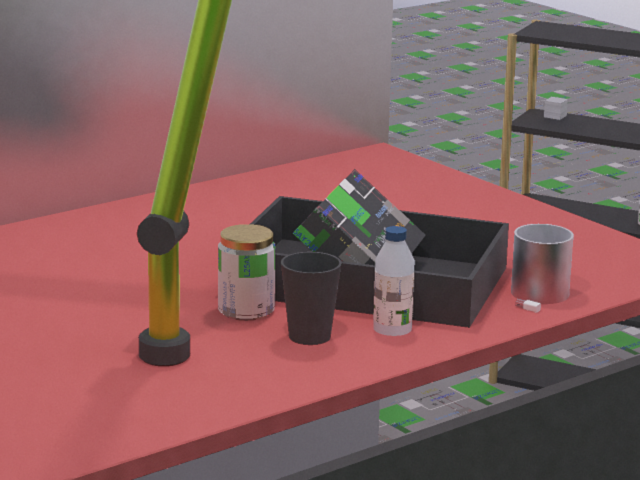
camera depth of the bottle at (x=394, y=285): 2.57 metres
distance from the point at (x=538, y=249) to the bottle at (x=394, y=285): 0.26 metres
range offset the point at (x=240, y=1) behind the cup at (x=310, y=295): 0.65 metres
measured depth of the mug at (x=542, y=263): 2.70 metres
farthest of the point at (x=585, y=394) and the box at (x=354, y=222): the box at (x=354, y=222)
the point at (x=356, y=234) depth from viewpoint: 2.70 metres
